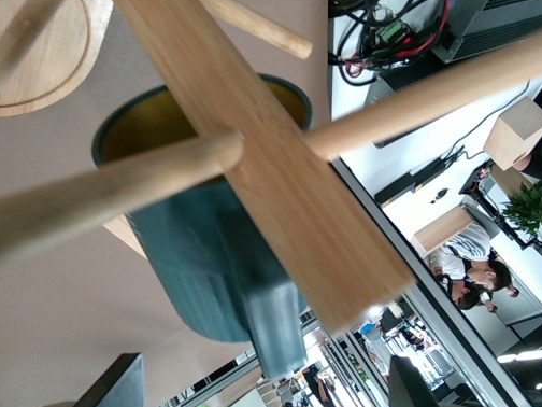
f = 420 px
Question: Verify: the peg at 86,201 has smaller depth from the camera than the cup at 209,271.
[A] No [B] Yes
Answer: B

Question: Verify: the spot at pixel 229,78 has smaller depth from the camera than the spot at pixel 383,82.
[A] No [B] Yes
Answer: B

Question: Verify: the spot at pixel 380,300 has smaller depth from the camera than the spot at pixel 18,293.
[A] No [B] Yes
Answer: B

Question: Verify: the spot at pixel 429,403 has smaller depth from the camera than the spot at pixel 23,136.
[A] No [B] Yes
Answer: B

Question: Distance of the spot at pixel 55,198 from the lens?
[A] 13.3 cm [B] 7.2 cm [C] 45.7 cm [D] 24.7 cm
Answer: B

